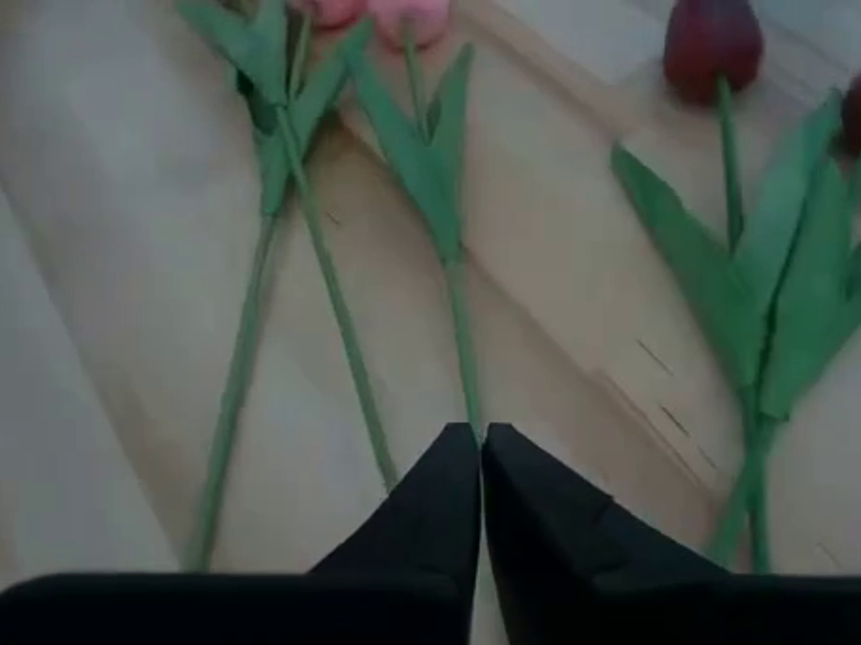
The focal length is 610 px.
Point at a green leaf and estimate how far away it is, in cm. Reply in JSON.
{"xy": [769, 229], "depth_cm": 19.4}
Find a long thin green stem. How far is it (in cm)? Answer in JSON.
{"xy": [454, 270], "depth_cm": 21.6}
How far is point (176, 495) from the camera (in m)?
0.197
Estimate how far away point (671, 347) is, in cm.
19.6
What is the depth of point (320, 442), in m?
0.198
